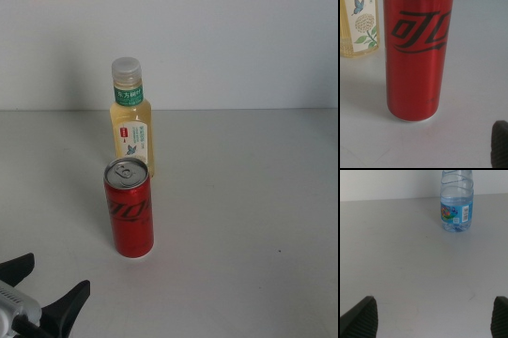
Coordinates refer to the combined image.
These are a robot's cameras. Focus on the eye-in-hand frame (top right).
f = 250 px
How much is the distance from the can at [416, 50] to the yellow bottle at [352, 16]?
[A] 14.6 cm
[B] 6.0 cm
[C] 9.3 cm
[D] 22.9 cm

A

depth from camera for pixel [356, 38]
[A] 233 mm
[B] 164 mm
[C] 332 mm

C

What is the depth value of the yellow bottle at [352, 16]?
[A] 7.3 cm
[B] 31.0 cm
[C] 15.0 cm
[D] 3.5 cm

B

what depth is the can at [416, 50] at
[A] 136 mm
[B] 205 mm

B

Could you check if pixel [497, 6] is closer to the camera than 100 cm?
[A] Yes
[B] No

A

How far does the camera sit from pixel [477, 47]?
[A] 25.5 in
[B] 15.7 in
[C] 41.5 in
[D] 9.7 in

B

